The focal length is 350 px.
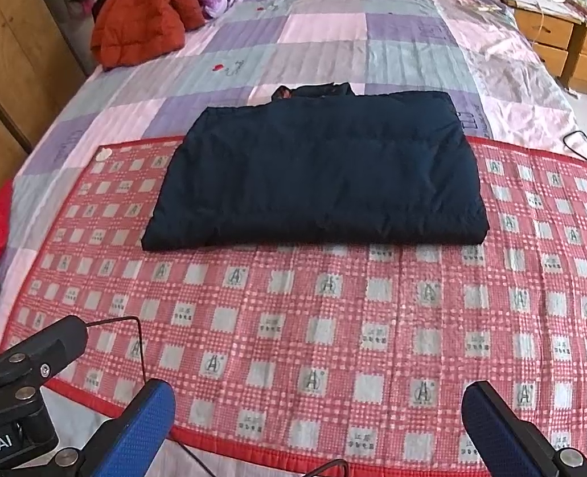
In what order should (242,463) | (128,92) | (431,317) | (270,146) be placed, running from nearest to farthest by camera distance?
(242,463), (431,317), (270,146), (128,92)

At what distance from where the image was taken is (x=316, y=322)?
0.52 meters

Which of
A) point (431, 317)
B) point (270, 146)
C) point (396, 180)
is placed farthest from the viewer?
point (270, 146)

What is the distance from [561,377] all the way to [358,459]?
346 millimetres

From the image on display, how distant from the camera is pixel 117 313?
0.60 metres

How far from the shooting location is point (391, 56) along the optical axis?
942 millimetres

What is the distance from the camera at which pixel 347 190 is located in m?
0.60

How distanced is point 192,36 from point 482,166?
1300mm

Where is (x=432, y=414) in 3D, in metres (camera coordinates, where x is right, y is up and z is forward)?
(0.193, -0.242, 0.415)

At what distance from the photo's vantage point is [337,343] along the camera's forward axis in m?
0.50

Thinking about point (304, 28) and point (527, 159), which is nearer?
point (527, 159)

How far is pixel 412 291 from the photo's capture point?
525 mm

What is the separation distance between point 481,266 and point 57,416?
83.5 centimetres

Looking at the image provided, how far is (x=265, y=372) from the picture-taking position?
1.619 ft

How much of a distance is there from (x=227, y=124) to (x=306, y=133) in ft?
0.64

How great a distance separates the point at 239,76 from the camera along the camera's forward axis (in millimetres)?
1009

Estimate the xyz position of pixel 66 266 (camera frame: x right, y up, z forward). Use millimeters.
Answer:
(-539, -49, 703)

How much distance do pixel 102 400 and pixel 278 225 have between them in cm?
44.7

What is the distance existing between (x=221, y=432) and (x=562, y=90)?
7.442ft

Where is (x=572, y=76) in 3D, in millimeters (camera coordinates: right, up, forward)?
(1542, 999, 1369)

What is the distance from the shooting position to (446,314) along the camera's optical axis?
494mm

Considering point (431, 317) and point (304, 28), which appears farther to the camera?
point (304, 28)
